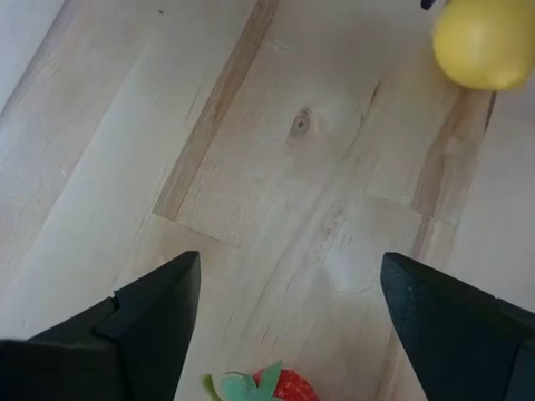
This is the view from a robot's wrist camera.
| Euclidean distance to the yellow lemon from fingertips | 13 cm. |
